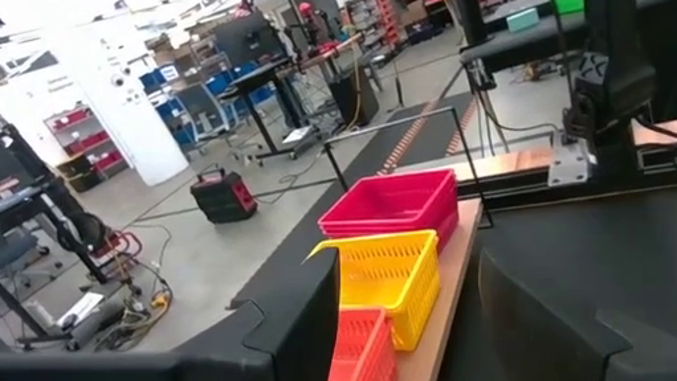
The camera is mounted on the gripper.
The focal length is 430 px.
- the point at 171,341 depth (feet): 8.3
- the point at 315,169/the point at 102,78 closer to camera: point at 315,169
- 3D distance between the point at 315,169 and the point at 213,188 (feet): 3.0
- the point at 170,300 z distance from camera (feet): 9.7
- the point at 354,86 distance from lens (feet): 15.1
